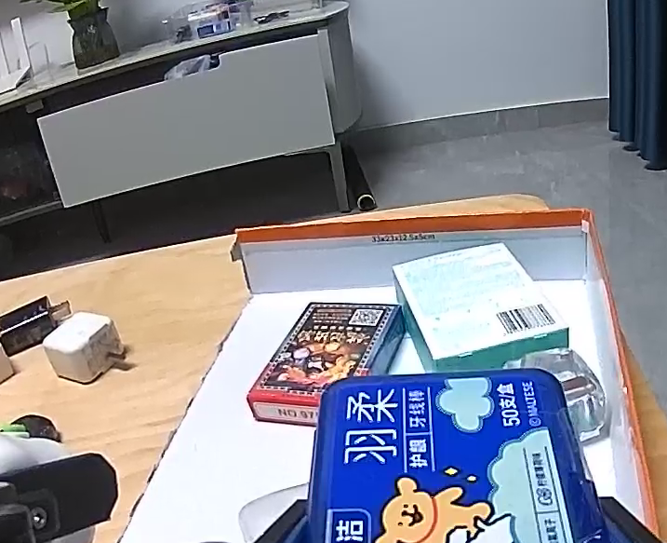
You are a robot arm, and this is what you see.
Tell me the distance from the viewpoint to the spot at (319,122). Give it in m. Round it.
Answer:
1.39 m
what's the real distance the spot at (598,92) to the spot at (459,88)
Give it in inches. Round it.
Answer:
15 in
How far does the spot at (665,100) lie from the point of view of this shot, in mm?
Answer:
1435 mm
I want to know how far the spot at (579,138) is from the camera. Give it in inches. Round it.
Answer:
69 in
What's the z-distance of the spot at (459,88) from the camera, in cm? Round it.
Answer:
179 cm
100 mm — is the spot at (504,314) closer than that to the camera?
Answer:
no
